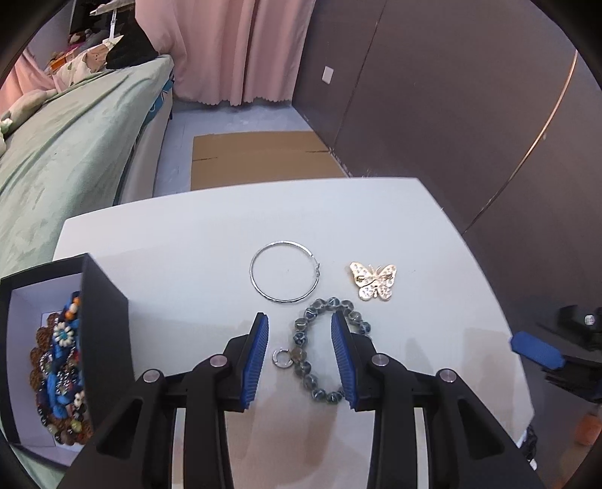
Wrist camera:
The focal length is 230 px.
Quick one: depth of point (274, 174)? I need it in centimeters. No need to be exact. Depth: 92 centimeters.
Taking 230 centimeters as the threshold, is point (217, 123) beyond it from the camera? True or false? false
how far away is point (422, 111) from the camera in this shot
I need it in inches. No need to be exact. 21 inches, roughly.
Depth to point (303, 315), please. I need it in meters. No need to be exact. Point (303, 315) sits about 0.15 meters away.
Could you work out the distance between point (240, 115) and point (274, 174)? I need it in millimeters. About 662 millimeters.
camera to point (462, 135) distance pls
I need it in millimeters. 446 millimeters.
